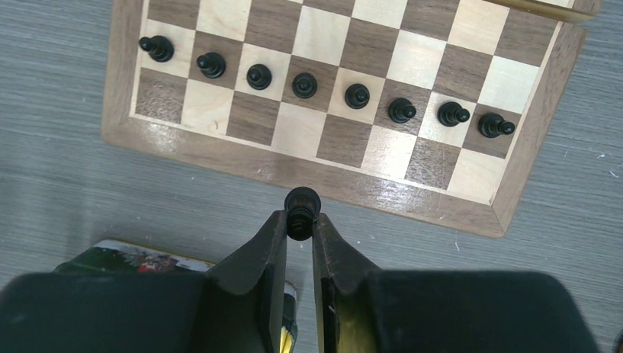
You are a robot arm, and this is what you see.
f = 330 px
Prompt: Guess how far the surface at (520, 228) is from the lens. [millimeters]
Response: 256 mm

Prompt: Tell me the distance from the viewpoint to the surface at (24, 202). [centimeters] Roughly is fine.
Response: 25 cm

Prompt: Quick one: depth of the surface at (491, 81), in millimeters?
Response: 209 mm

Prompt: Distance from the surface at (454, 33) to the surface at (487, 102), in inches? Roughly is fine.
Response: 2 in

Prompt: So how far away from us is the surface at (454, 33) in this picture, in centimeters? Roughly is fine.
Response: 20 cm

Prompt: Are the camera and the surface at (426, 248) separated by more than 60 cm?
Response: No

